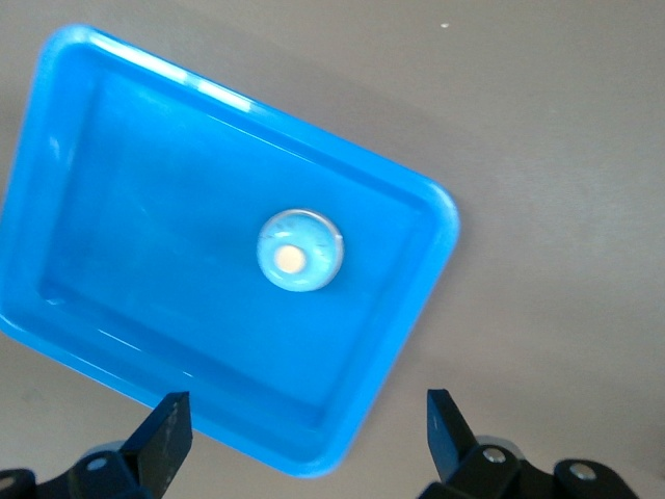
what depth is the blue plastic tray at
Estimated at 331 millimeters.

